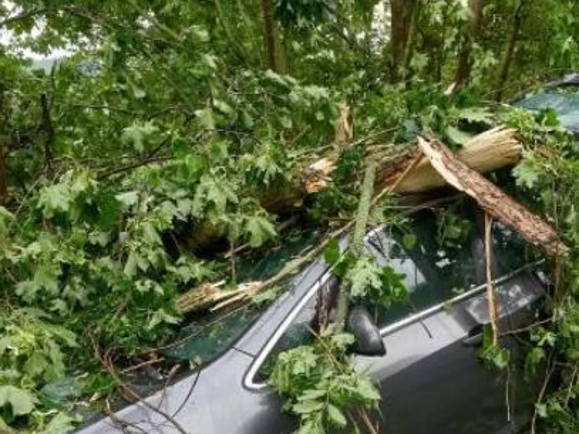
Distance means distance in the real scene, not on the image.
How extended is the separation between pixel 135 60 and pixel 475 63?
9.48 ft

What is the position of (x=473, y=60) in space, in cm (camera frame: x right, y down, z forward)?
(167, -142, 633)

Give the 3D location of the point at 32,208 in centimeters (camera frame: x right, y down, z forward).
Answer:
(-129, -5, 365)

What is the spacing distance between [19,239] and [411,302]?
197 cm

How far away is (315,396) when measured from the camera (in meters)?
2.60

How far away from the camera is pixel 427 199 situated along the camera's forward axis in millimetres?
3653

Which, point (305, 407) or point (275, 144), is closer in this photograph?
point (305, 407)

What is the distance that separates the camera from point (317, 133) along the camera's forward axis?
4639mm

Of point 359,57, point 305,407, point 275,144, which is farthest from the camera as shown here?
point 359,57

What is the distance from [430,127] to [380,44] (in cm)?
768

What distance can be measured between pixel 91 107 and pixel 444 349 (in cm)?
325

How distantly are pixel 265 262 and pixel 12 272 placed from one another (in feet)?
4.02

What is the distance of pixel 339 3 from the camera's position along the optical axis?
34.5 ft

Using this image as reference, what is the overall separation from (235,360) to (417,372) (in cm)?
83

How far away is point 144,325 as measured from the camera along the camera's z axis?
10.2 ft

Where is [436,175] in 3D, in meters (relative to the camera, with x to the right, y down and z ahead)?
(0.74, -0.21, 3.56)

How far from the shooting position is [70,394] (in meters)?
2.83

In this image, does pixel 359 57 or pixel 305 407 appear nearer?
pixel 305 407

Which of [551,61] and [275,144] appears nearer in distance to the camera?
[275,144]

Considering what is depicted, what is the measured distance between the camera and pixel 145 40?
193 inches

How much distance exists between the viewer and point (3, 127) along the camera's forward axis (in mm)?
5071

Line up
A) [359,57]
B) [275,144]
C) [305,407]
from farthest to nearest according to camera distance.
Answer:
[359,57]
[275,144]
[305,407]

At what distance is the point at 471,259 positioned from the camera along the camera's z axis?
3561 millimetres
